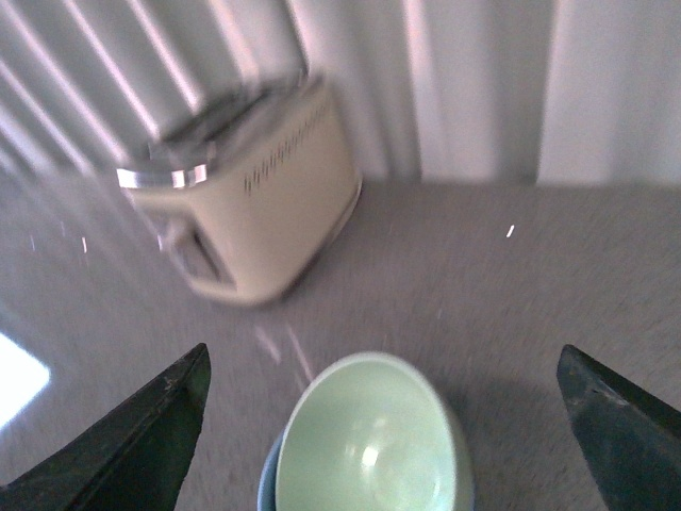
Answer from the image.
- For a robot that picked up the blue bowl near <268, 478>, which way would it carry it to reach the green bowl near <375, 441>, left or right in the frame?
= right
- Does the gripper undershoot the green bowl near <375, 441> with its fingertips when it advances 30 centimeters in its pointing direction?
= Nope
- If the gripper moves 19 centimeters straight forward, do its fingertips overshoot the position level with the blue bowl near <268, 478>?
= Yep
